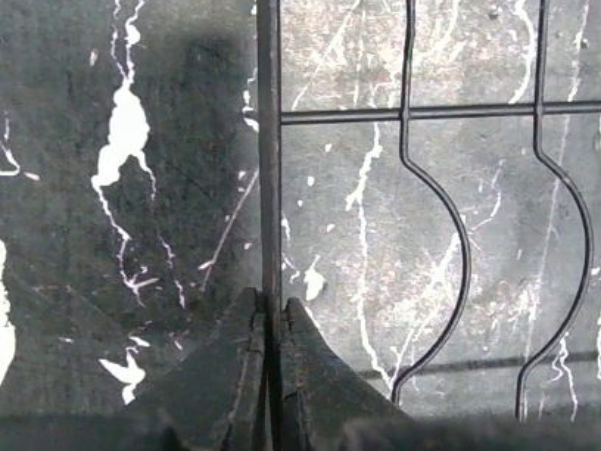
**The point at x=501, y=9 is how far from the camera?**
It's 18 cm away.

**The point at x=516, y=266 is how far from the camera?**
It's 19 cm away.

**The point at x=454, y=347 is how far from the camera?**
It's 20 cm away.

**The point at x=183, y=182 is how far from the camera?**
It's 18 cm away.

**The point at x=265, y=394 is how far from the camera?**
It's 12 cm away.

